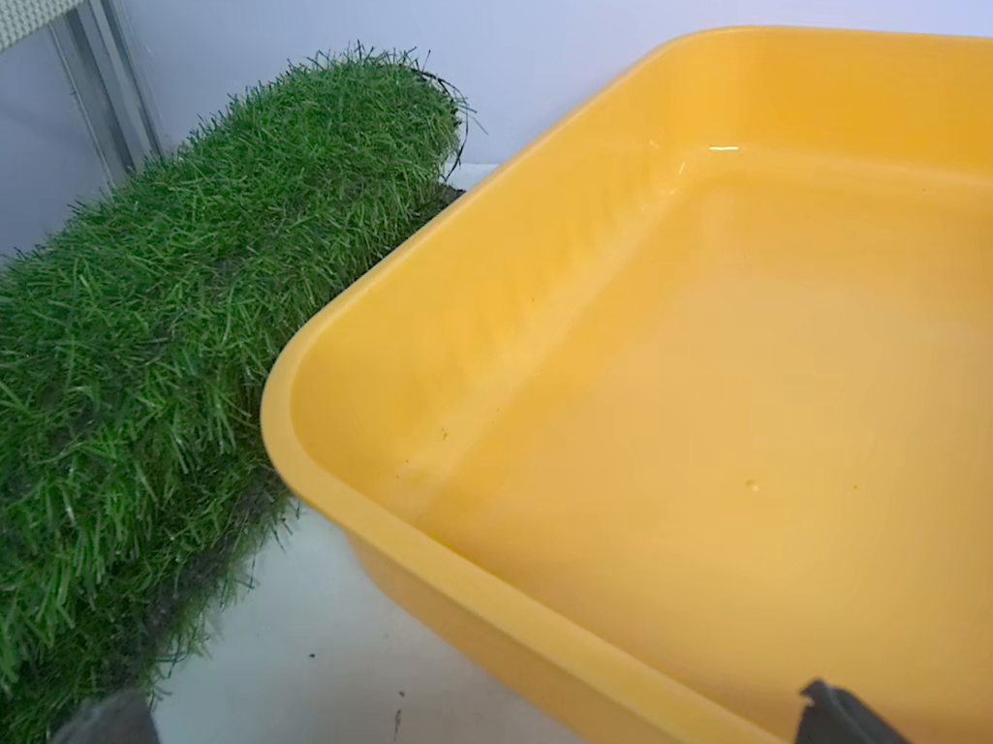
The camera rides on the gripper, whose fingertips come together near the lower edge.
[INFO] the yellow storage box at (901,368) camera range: 0.265 meters
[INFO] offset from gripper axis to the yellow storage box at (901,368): Right 0.168 meters, down 0.036 meters
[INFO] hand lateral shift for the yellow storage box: Right 0.168 meters
